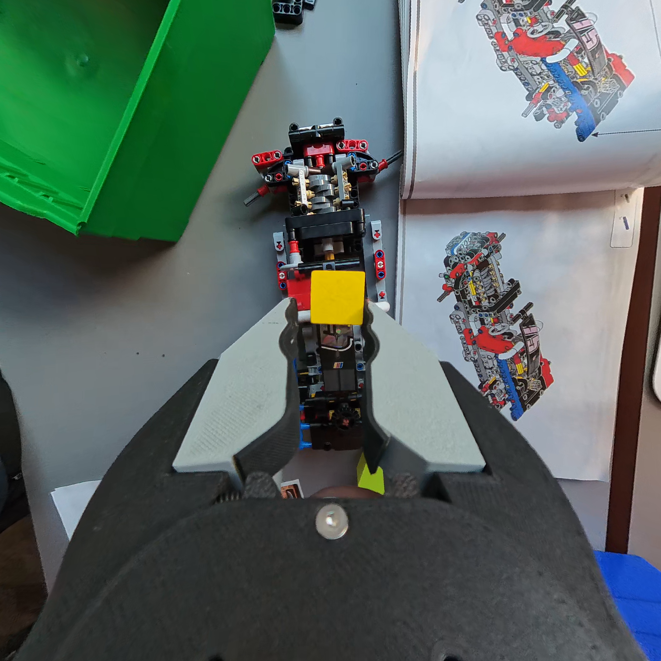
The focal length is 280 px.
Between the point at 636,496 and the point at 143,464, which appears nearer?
the point at 143,464

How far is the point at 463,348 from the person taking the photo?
24.5 cm

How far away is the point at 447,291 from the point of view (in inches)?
9.35

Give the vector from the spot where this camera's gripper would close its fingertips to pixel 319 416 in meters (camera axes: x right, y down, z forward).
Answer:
(-0.008, 0.080, 0.062)

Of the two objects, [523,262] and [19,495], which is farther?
[19,495]

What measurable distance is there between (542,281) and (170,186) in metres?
0.300

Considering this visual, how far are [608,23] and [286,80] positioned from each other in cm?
22.5

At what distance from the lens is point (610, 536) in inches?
10.43

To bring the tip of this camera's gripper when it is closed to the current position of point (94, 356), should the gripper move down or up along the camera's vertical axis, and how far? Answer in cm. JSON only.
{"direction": "down", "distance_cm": 3.9}

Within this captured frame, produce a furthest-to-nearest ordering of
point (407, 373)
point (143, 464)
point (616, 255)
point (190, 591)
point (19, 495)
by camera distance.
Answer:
point (19, 495) → point (616, 255) → point (407, 373) → point (143, 464) → point (190, 591)

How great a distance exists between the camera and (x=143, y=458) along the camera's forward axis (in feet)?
0.209

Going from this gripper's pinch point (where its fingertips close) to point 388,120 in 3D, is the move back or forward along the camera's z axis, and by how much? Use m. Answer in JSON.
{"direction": "forward", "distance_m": 0.074}

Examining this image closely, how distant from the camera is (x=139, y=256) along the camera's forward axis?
252mm

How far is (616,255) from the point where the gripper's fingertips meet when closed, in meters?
0.250

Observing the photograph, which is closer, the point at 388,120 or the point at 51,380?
the point at 388,120

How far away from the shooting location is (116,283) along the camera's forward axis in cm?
25.6

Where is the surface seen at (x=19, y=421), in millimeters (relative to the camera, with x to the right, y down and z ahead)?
(-312, 91, 278)

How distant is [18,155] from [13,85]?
0.069m

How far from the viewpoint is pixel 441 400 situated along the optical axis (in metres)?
0.079

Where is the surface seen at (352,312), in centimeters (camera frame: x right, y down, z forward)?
(1.0, -0.9, 13.0)

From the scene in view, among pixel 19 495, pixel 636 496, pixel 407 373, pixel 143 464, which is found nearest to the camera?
pixel 143 464

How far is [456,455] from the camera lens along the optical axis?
65mm

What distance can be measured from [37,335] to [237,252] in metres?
0.212

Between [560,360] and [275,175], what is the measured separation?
0.928 ft

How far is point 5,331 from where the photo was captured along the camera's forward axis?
26.6 cm

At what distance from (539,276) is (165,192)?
11.74 inches

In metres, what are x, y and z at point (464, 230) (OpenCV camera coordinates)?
(0.112, -0.084, 0.231)
